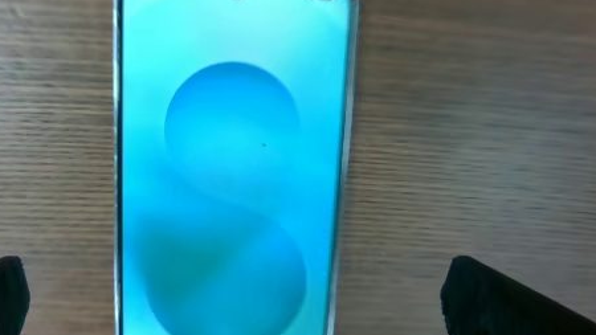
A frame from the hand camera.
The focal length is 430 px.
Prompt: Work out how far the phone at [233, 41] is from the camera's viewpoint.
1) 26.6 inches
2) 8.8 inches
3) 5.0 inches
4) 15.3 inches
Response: 3)

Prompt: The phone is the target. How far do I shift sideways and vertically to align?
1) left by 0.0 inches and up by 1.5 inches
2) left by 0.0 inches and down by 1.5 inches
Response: 1)

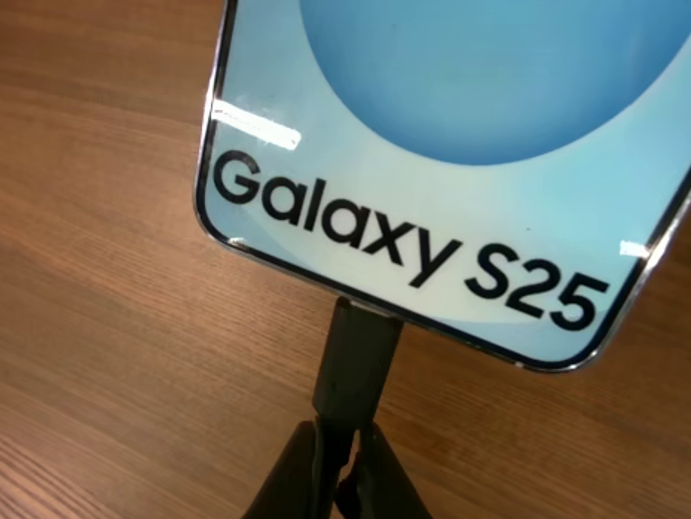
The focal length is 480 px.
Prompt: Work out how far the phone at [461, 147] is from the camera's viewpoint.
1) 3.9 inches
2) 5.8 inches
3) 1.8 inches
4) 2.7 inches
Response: 4)

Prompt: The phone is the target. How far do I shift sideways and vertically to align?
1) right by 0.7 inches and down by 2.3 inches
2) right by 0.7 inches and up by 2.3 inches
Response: 2)

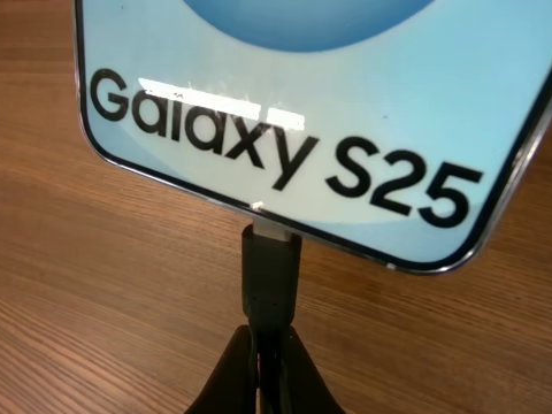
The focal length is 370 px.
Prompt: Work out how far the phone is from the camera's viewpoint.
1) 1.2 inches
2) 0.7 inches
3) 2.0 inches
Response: 3)

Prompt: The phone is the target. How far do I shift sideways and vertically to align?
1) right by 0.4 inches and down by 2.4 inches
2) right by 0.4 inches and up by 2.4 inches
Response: 2)

